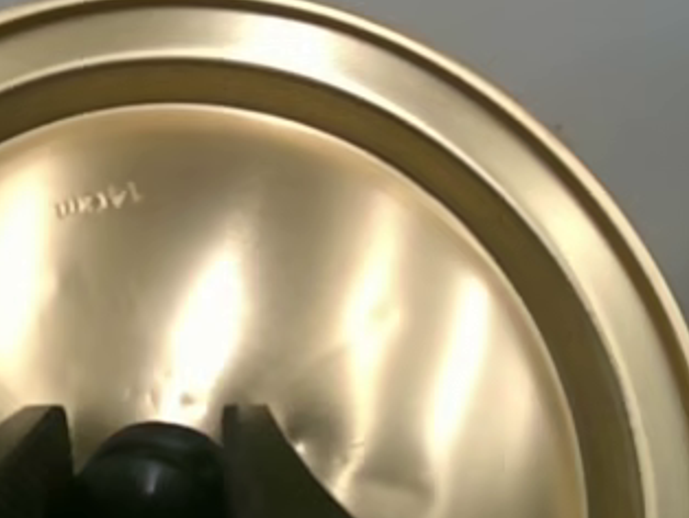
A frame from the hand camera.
the spot at x=82, y=393 observed depth - 138mm
sensor-to-spot at x=53, y=499 distance - 115mm
the spot at x=3, y=380 z-depth - 138mm
the spot at x=40, y=205 z-depth - 143mm
depth reading for the spot at x=288, y=389 - 141mm
Euclidean distance the spot at x=82, y=393 to the spot at x=288, y=389 - 34mm
measured depth of the spot at x=31, y=271 - 141mm
